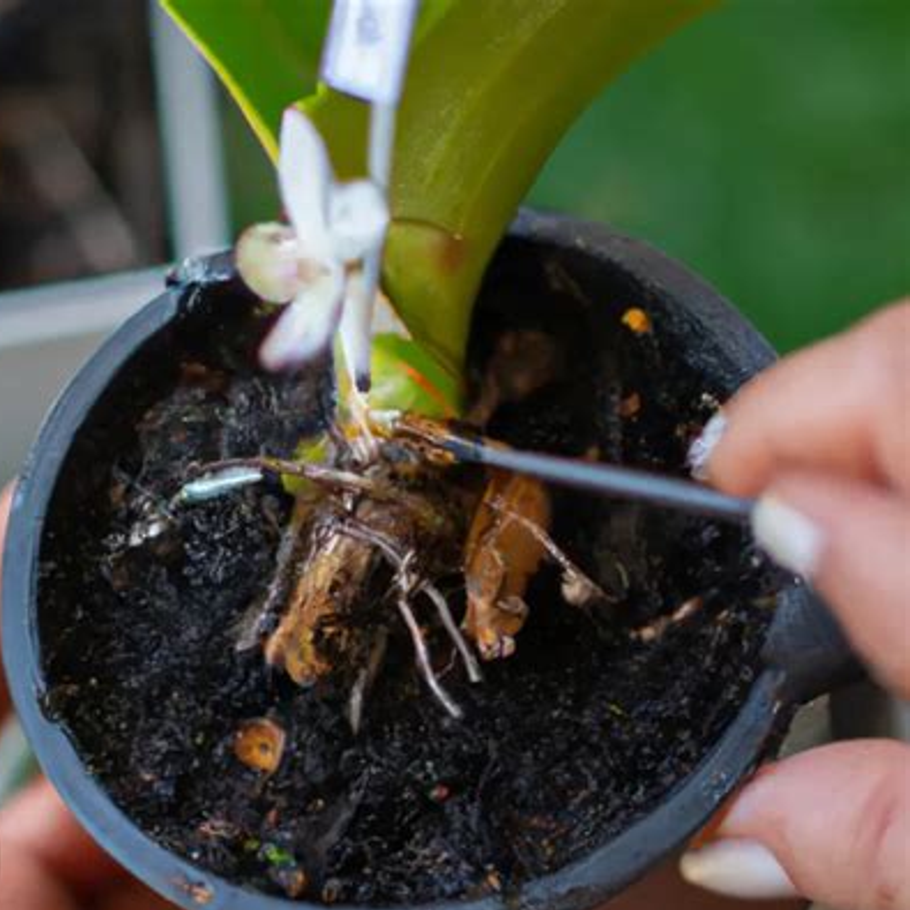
1. Along the viewing direction, how far away is the dried brown root at column 503, row 560?
around 27.3 cm
2. For this image, determine the depth of the metal tool.
around 23.9 cm
3. Which is closer to where the photo was taken from, the point at column 756, row 475 or the point at column 127, row 475?
the point at column 756, row 475
